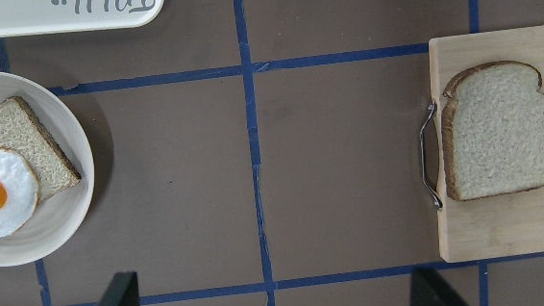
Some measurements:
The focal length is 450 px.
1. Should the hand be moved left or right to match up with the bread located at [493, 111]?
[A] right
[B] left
[A] right
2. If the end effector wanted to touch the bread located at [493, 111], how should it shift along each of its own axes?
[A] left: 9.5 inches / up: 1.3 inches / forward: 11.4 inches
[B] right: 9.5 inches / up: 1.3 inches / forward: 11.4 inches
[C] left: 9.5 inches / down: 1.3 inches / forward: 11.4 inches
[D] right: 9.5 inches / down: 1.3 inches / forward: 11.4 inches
[B] right: 9.5 inches / up: 1.3 inches / forward: 11.4 inches
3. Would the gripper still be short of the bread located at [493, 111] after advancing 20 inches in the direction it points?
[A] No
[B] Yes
[A] No
